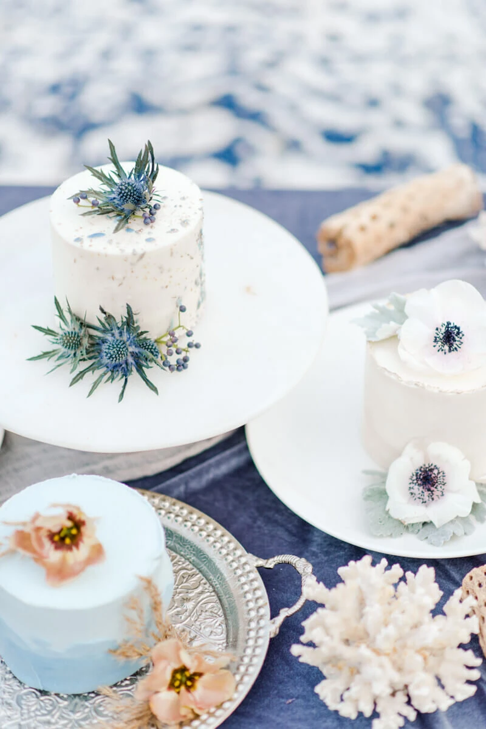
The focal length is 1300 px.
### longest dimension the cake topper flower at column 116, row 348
12 cm

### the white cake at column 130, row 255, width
11 cm

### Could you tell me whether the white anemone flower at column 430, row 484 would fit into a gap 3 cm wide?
Nope

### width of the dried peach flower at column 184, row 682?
6 cm

